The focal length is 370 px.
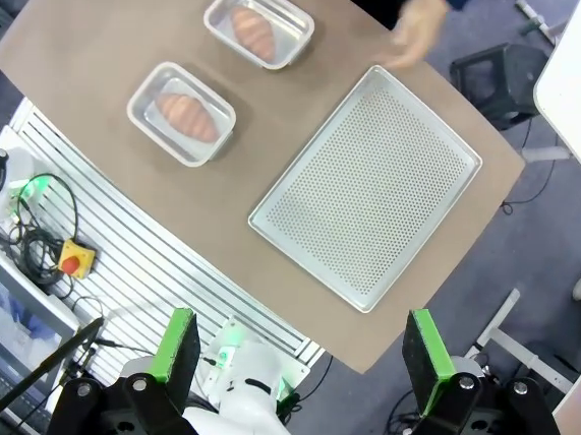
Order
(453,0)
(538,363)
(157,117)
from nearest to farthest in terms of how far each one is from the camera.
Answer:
(453,0), (157,117), (538,363)

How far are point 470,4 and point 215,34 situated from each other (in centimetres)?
159.6

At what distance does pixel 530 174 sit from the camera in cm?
160.2

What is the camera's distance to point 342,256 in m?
0.716

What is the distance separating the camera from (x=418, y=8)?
503mm

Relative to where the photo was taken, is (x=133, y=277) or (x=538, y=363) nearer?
(x=133, y=277)

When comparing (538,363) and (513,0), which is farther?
(513,0)

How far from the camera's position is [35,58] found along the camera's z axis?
2.160 ft

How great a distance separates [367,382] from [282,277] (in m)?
1.281

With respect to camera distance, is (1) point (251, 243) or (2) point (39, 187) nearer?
(1) point (251, 243)

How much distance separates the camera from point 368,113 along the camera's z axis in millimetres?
693

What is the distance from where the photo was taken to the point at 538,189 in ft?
5.287

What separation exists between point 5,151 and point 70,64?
300 mm

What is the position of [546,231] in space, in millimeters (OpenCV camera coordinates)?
(1367, 77, 1635)

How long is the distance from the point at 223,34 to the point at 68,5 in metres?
0.426

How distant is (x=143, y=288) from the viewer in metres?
0.855

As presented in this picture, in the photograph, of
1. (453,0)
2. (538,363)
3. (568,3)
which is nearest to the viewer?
(453,0)

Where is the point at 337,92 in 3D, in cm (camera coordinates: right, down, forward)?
(9.1, -24.4, 68.9)

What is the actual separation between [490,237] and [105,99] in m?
1.706

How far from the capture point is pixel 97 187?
829mm

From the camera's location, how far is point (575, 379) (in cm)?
171.0

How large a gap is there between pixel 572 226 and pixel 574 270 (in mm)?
269

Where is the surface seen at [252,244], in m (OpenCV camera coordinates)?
(-0.073, 0.052, 0.711)
